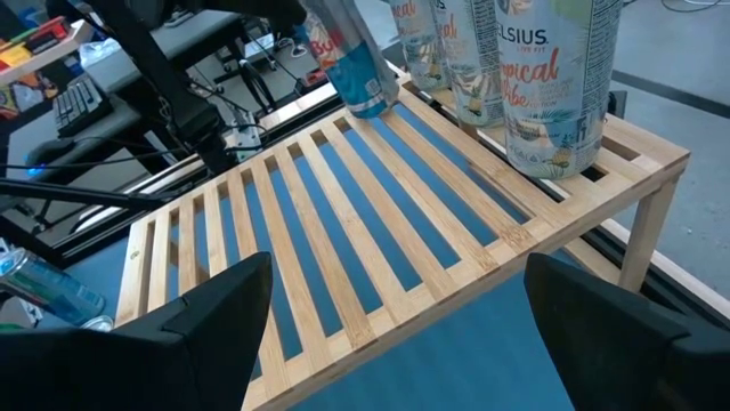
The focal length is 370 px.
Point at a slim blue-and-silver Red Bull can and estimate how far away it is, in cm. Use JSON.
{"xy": [343, 46], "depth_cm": 29.7}
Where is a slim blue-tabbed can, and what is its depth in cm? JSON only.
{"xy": [31, 279], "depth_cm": 48.2}
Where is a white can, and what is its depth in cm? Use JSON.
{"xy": [556, 32], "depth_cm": 16.8}
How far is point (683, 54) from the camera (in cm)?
176.9
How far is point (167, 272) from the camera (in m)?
0.31
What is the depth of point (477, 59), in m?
0.25
